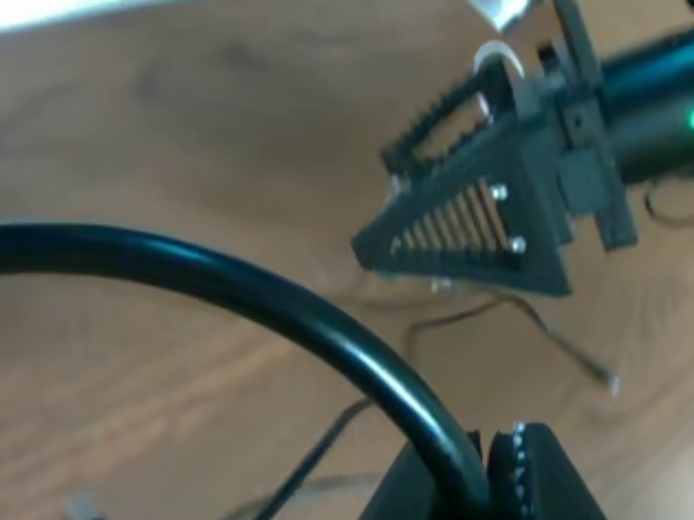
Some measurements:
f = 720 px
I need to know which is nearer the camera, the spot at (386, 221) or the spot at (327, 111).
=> Should be the spot at (386, 221).
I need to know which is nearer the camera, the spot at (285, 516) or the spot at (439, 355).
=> Should be the spot at (285, 516).
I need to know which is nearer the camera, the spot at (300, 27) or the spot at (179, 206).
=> Should be the spot at (179, 206).
